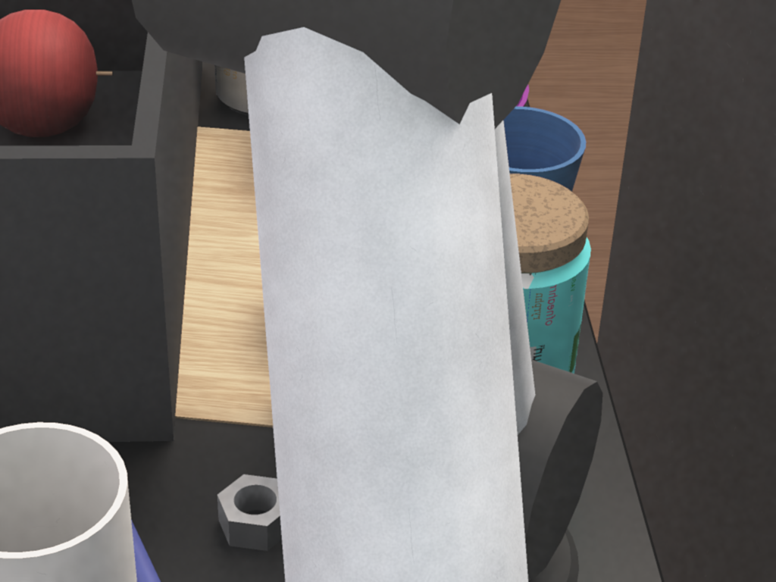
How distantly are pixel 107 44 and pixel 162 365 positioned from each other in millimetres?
395

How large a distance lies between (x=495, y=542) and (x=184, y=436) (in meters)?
0.420

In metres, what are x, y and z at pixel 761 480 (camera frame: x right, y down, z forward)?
(0.271, 0.137, 1.119)

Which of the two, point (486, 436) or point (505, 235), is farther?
point (505, 235)

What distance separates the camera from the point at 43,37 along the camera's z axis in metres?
0.970

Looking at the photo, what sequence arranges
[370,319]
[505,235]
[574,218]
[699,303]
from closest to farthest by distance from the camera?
[370,319]
[505,235]
[574,218]
[699,303]

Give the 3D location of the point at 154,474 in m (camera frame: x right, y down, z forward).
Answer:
(-0.117, 0.092, 0.770)

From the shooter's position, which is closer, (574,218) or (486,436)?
(486,436)

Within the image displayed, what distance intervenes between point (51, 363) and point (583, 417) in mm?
276

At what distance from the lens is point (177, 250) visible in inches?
32.84

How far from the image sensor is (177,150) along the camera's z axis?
84.2 cm

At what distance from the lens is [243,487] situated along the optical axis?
0.741 m

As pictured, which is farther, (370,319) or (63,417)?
(63,417)

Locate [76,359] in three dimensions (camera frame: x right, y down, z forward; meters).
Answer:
(-0.153, 0.034, 0.755)

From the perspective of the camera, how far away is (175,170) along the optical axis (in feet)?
2.699

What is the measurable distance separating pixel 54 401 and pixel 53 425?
0.128m

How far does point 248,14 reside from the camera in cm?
39.2

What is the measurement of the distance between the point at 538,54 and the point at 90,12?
693mm

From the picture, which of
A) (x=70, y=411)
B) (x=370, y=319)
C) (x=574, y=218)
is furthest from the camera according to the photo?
(x=70, y=411)

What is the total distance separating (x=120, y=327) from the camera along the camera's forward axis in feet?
2.445

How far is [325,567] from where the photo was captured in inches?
15.51

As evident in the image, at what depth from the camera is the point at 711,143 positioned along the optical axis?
123.4 cm

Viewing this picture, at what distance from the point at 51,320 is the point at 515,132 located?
12.81 inches
